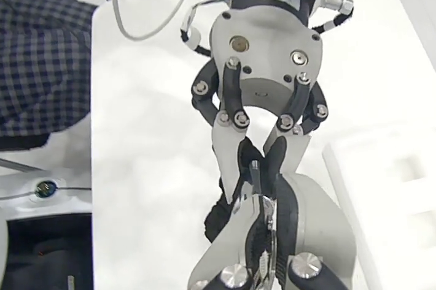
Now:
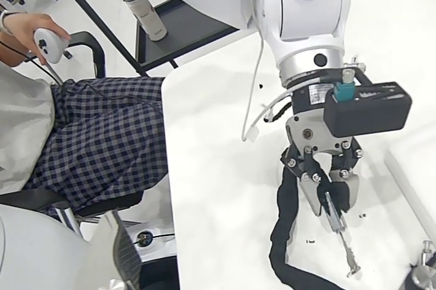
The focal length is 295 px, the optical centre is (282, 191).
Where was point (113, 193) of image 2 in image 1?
[12, 130]
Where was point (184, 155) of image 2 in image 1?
[112, 104]
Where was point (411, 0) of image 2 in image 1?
[372, 4]
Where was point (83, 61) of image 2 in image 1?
out of view
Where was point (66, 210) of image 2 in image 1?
out of view
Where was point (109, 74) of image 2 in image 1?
out of view
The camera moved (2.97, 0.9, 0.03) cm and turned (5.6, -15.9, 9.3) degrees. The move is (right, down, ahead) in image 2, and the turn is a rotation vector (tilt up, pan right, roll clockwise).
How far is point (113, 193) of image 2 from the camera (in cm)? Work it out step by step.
Same point in image 1: (12, 130)
Lens distortion: too large to triangulate
Estimated depth ≈ 70.5 cm
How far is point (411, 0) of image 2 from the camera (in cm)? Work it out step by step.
Same point in image 1: (372, 4)
Lens distortion: too large to triangulate
Estimated depth ≈ 54.2 cm
